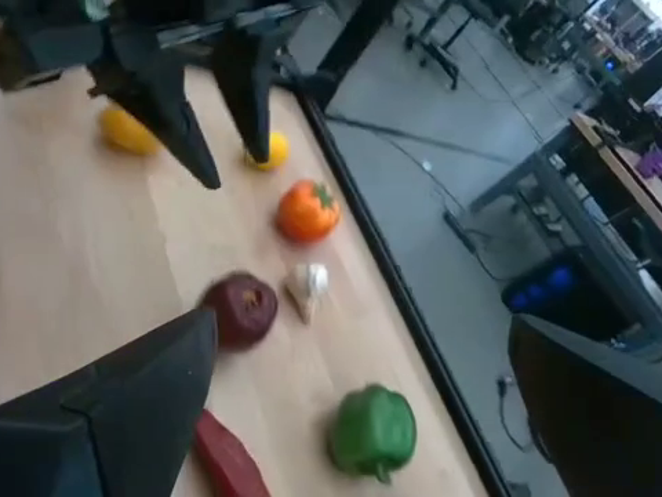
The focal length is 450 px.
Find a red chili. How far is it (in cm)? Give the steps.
Location: (228, 461)
Edges: (205, 466), (245, 449)
Apparent size = √((245 − 205)² + (466 − 449)²) = 43 px
True size ≈ 3.3 cm
Distance from the camera = focal length × true size ÷ apparent size = 450 × 3.3 ÷ 43 = 34.5 cm
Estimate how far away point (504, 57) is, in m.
5.36
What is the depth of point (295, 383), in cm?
46.3
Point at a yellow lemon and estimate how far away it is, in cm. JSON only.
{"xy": [126, 133], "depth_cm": 47.7}
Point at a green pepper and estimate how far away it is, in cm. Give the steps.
Location: (371, 436)
Edges: (335, 416), (412, 450)
Apparent size = √((412 − 335)² + (450 − 416)²) = 84 px
True size ≈ 7.8 cm
Distance from the camera = focal length × true size ÷ apparent size = 450 × 7.8 ÷ 84 = 41.8 cm
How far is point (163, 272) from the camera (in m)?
0.45
